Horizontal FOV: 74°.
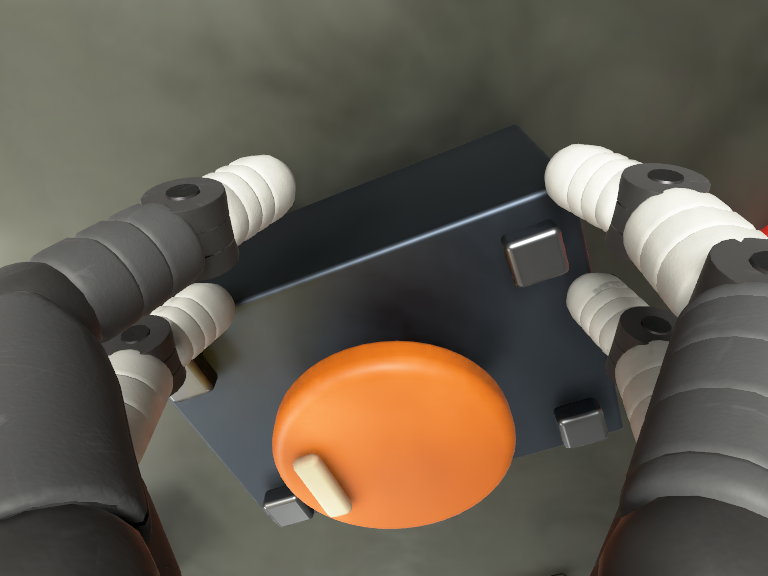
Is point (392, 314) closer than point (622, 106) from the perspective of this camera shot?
Yes

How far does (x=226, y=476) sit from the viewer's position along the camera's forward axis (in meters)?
0.278

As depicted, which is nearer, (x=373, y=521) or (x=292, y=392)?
(x=292, y=392)

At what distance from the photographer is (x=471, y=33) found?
166 mm

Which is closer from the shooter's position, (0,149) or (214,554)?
(0,149)

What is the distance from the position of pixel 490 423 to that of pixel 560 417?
4.3 cm

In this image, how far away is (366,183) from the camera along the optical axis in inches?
7.44

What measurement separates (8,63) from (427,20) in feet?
0.455

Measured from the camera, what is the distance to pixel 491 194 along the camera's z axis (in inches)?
5.57

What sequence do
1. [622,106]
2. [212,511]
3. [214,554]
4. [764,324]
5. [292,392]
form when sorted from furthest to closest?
[214,554] → [212,511] → [622,106] → [292,392] → [764,324]

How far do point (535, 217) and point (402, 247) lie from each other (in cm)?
3.6

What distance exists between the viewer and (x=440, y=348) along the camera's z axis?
13.5 cm

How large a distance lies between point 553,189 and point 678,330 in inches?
2.25

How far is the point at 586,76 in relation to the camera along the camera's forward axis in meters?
0.174

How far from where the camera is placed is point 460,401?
13.2 cm

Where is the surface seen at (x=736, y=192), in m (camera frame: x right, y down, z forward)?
(0.137, -0.037, 0.198)

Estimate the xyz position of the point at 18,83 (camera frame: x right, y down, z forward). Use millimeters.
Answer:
(-123, -69, 171)

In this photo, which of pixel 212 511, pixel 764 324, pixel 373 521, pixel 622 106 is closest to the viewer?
pixel 764 324

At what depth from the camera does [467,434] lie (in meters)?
0.139

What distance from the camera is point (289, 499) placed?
0.184 meters

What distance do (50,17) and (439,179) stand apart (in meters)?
0.134

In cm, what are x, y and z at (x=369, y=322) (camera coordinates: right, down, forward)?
(-0.4, 1.0, 15.3)

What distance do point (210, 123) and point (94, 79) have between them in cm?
3.9
